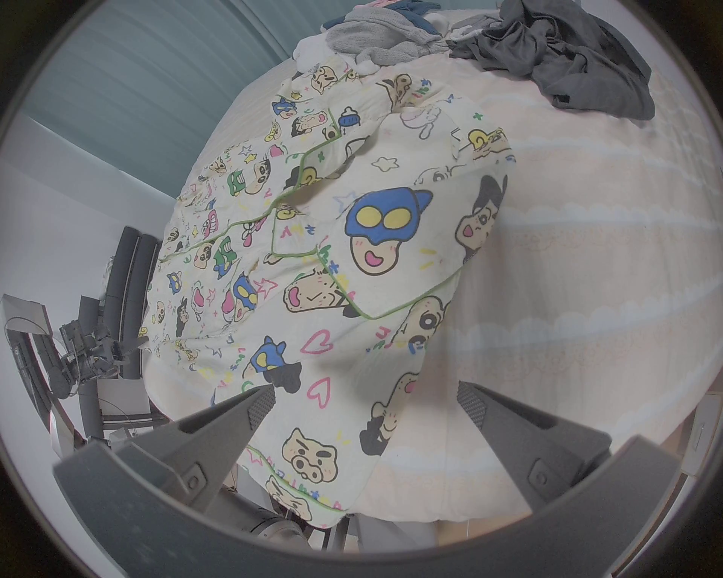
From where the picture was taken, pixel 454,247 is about 9.6 centimeters away.
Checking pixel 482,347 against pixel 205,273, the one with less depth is pixel 482,347.
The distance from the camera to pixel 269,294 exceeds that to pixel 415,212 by 7.2 centimeters.
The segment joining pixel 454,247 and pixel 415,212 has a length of 2.7 centimeters.
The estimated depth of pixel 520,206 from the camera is 10.8 centimeters.
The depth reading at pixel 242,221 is 19.5 centimeters.
